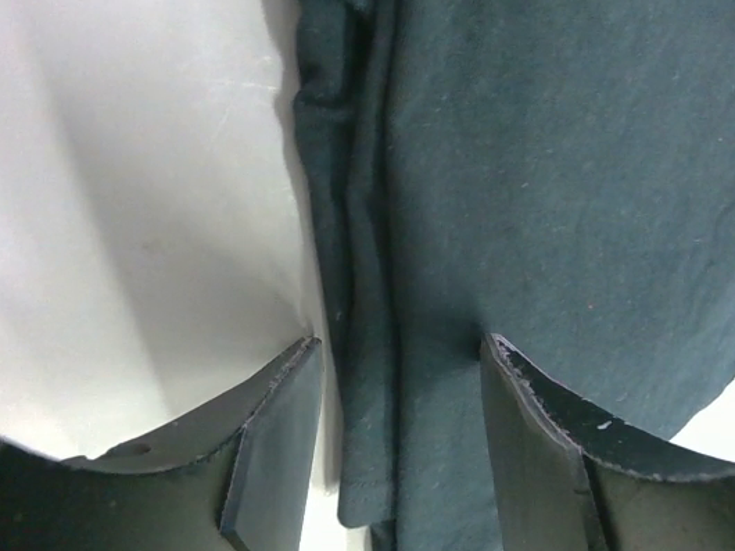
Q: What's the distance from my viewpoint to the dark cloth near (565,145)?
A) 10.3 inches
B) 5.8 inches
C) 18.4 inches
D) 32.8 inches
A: B) 5.8 inches
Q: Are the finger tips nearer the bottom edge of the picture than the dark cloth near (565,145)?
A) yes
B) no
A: A) yes
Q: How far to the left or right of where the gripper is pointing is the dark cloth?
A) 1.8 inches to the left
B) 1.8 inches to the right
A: B) 1.8 inches to the right
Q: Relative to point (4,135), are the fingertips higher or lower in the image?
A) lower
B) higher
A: A) lower
